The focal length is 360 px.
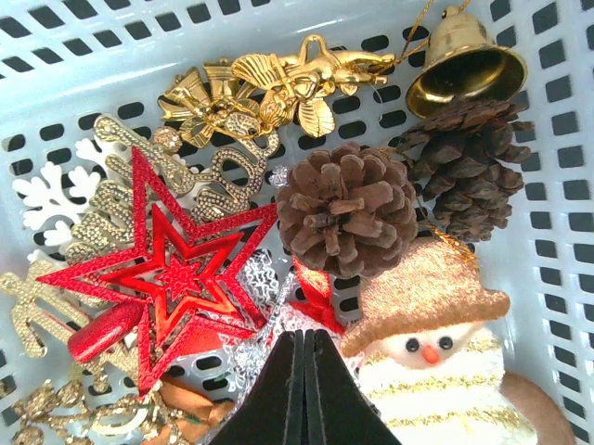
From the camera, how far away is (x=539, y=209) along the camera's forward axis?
0.13 meters

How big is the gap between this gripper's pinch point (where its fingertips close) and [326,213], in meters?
0.04

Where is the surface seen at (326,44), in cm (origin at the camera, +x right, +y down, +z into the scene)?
(1.2, -6.3, 12.7)

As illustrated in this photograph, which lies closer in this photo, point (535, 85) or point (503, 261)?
point (535, 85)

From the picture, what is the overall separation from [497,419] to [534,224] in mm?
74

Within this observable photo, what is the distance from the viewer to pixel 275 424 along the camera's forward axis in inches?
2.09

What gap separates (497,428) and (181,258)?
0.14m

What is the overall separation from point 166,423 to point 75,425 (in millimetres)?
37

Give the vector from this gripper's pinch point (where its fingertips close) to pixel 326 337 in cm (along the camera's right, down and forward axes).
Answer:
(0.5, -0.6, -1.0)

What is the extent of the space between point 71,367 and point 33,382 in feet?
0.04

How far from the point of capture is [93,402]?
14.8cm

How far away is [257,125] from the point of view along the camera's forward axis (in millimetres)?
131

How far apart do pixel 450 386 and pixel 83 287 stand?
5.44 inches

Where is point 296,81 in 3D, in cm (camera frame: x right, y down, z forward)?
(0.1, -5.0, 12.6)

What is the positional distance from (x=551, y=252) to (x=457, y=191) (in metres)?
0.05

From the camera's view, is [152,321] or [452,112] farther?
[152,321]

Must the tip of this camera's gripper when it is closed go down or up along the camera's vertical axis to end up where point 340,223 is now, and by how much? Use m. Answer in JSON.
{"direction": "up", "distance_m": 0.033}

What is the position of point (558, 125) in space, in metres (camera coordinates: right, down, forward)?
(0.083, -0.031, 0.113)

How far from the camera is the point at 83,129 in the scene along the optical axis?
138 mm

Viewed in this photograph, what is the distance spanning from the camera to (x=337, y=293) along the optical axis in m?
0.14

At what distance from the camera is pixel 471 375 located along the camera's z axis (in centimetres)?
13.2

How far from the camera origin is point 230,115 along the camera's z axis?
0.435 feet

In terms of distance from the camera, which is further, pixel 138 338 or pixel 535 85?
pixel 138 338

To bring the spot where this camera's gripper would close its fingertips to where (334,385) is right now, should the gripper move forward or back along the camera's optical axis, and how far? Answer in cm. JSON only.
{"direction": "back", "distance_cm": 3.2}

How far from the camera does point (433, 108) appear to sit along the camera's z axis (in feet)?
0.43
